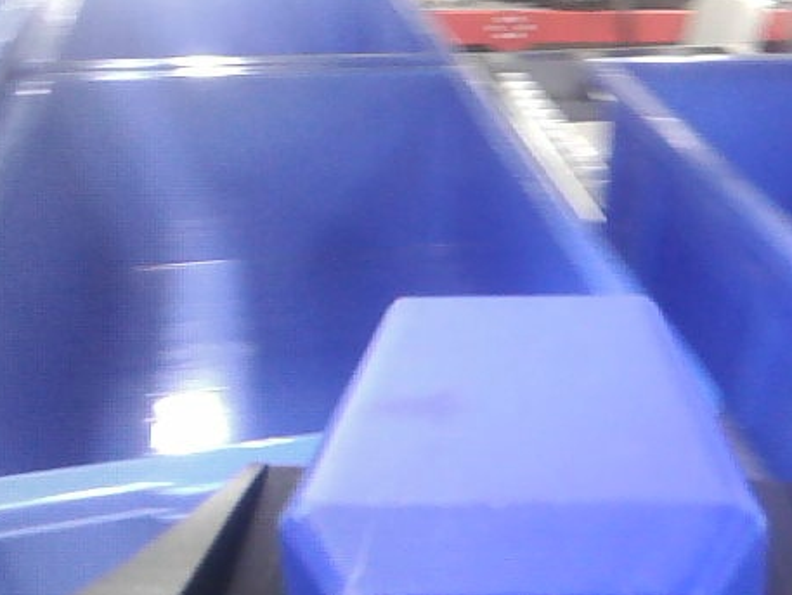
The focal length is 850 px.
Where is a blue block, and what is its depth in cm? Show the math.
Pixel: (524, 536)
Opposite edges: (285, 549), (761, 549)
Size in the image = 761 - 285 = 476 px
Real size: about 4.1 cm
Depth = focal length * real size / size in the image = 850 * 4.1 / 476 = 7.3 cm
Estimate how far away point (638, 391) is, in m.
0.10
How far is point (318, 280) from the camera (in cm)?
74.6
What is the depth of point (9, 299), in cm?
50.7
